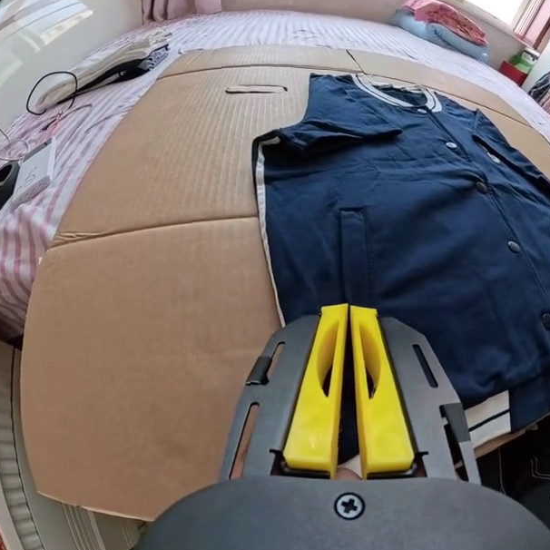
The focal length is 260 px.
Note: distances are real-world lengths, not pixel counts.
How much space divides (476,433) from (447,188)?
13.87 inches

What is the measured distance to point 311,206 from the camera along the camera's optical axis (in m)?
0.306

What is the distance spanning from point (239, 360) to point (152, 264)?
0.153m

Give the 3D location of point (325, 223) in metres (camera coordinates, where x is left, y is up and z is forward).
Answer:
(-0.056, 0.060, 0.292)

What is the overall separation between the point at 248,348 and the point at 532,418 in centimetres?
35.1

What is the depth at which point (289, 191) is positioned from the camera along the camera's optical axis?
12.77 inches

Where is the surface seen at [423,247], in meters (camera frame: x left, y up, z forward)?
(-0.178, 0.039, 0.277)

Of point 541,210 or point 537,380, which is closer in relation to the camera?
point 537,380

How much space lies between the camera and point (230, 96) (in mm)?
514

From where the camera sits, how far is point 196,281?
0.278 m

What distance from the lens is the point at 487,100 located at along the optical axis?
0.702m

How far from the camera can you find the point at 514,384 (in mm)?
185

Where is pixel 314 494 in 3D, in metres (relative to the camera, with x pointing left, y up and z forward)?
(-0.006, -0.048, 0.043)

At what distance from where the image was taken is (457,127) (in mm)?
470

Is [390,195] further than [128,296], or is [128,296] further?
[390,195]

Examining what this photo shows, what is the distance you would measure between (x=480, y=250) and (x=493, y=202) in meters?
0.139

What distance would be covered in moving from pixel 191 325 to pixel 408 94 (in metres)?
0.742

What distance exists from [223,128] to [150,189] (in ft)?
0.583

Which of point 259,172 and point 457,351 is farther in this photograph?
point 259,172

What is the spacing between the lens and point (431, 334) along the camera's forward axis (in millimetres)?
224

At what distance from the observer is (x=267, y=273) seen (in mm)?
280
